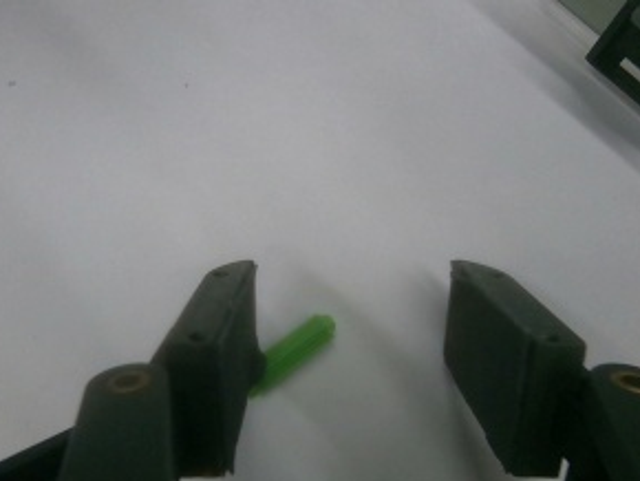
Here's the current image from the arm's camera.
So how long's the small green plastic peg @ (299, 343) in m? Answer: 0.02 m.
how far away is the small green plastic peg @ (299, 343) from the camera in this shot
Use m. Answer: 0.11 m.
